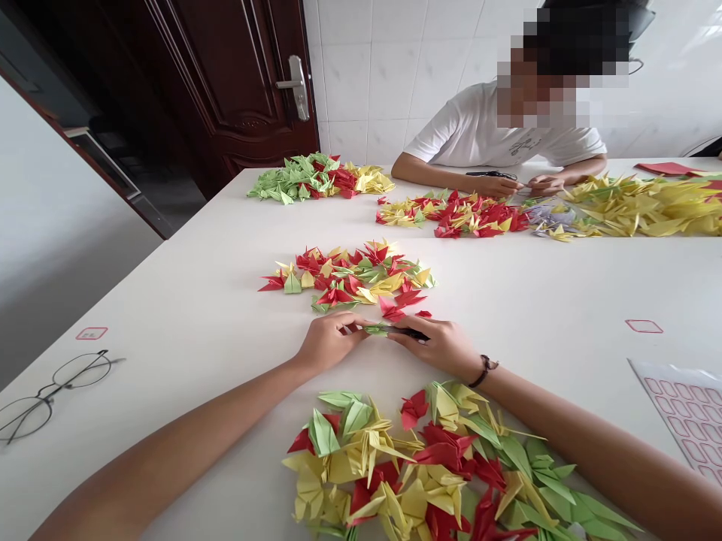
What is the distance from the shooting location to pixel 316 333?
11.32 inches

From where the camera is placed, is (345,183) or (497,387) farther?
(345,183)

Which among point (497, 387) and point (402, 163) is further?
point (402, 163)

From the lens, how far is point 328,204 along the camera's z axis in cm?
68.6

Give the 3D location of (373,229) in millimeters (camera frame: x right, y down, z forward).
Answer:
(29, -133, 583)

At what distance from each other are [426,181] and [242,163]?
60.77 inches

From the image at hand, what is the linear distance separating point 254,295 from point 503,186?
2.270 feet

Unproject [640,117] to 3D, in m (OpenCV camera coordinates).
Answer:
(1.859, -1.358, 1.740)

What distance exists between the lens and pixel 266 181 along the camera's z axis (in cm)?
77.6

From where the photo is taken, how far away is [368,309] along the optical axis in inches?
14.70

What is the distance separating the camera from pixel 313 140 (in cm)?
154.8

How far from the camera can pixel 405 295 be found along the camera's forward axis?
38.8 centimetres

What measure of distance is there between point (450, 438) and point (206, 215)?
2.548 feet

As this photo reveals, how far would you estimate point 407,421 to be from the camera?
0.805 ft

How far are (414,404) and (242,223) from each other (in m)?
0.614

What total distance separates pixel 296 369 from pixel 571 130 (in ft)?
3.569

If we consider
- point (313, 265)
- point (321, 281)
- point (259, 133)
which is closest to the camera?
point (321, 281)

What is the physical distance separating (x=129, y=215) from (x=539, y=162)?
5.608 ft

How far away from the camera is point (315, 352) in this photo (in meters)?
0.277

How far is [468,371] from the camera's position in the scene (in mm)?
268

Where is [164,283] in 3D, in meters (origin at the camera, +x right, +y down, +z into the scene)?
(-0.369, 0.033, 0.418)

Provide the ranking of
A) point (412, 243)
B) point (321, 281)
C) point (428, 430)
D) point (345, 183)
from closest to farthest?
point (428, 430) < point (321, 281) < point (412, 243) < point (345, 183)
